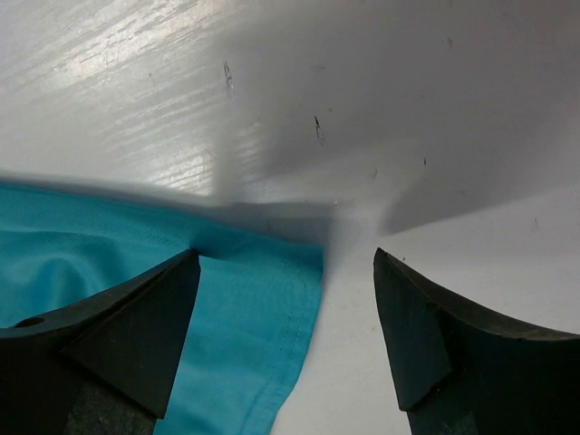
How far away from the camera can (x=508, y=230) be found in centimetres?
15.1

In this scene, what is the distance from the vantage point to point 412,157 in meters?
0.133

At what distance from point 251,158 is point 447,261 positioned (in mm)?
100

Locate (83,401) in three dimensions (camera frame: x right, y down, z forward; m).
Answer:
(-0.043, 0.038, 0.071)

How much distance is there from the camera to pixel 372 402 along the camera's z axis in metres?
0.245

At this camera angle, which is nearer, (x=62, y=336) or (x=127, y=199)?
(x=62, y=336)

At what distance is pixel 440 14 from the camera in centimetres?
10.4

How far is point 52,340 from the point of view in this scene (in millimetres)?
62

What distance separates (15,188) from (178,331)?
0.317 feet

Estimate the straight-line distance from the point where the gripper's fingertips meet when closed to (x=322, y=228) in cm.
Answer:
2.1

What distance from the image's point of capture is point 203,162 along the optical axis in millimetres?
138

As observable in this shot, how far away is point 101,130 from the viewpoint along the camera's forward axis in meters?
0.132

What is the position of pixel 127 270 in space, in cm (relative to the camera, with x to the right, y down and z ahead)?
(-8.4, 2.7, 17.6)

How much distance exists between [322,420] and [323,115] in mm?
234

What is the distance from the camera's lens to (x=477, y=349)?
62 millimetres

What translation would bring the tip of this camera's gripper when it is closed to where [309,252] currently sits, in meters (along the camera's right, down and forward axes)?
(0.011, -0.002, 0.013)

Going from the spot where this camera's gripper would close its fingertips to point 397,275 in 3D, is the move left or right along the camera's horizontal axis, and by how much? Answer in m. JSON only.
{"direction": "right", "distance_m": 0.037}

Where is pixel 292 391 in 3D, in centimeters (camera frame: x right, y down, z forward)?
(-0.3, 11.9, 24.1)

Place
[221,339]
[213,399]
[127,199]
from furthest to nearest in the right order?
1. [213,399]
2. [221,339]
3. [127,199]

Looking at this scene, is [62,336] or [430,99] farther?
[430,99]

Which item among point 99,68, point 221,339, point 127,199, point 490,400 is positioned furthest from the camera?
point 221,339

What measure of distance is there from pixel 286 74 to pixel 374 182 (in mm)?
53

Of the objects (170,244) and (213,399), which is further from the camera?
(213,399)

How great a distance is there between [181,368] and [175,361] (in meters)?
0.120

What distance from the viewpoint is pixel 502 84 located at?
0.115 meters

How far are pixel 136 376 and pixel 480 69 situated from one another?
0.136m

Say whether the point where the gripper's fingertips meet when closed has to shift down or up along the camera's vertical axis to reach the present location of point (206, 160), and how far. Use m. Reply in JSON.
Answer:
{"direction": "up", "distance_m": 0.040}
